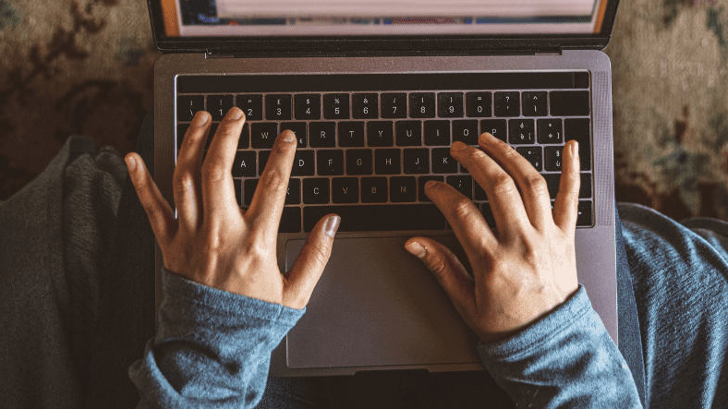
lens-to-laptop located at (387,17) distance: 18.9 in
straight-line distance the laptop keyboard located at (391,138) to the keyboard key located at (379,217): 2.1 in
the laptop keyboard located at (391,138) long side: 10.7 in
the keyboard key located at (379,217) estimated length: 3.6 in
the laptop keyboard located at (391,138) observed depth: 19.3 in
